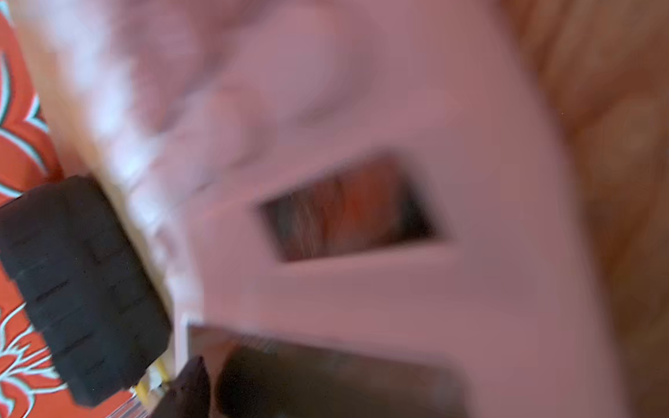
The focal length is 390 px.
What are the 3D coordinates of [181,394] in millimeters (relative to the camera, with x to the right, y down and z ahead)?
(-31, 34, 81)

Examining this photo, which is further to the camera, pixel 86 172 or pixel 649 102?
pixel 86 172

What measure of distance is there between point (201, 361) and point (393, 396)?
45mm

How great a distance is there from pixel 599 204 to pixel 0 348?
0.628 meters

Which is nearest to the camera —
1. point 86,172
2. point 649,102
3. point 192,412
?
point 649,102

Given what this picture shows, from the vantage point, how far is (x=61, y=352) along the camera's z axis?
23.4 centimetres

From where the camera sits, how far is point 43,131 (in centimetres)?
35.2

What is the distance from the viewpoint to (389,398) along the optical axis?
0.230 feet

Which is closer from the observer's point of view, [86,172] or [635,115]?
[635,115]

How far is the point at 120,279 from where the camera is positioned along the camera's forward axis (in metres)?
0.257

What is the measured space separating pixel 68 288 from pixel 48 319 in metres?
0.018

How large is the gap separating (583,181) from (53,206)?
27.8 centimetres

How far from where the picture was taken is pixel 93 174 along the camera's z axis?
0.267 meters

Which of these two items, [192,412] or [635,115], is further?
[192,412]

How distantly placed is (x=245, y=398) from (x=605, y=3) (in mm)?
93

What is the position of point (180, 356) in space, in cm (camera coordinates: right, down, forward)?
(-4.5, 3.9, 11.7)

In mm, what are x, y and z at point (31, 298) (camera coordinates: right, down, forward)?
(-180, 49, 226)

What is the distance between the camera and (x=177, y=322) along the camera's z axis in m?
0.115

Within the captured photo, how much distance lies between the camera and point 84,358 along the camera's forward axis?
0.240 meters

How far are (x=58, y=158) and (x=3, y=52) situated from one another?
0.099m

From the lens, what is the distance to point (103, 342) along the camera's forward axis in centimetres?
24.6

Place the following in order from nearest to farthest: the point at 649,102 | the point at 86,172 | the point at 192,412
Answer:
1. the point at 649,102
2. the point at 192,412
3. the point at 86,172

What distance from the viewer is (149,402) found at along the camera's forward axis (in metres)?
0.394
